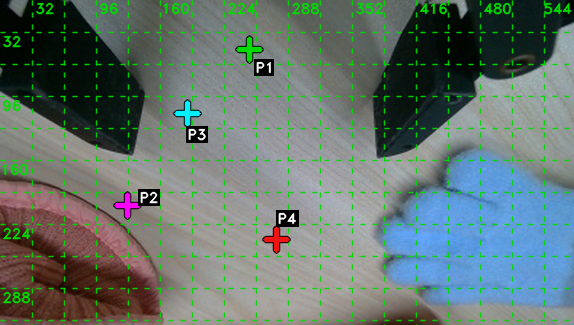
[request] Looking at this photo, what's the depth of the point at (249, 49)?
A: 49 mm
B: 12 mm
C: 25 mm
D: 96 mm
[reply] D
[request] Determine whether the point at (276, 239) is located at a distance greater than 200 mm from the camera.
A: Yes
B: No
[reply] B
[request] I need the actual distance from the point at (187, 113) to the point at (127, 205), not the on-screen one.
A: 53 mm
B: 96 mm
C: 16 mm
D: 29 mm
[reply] A
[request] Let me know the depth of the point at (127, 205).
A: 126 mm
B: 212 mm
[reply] A
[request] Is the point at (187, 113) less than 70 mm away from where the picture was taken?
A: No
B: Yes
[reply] A
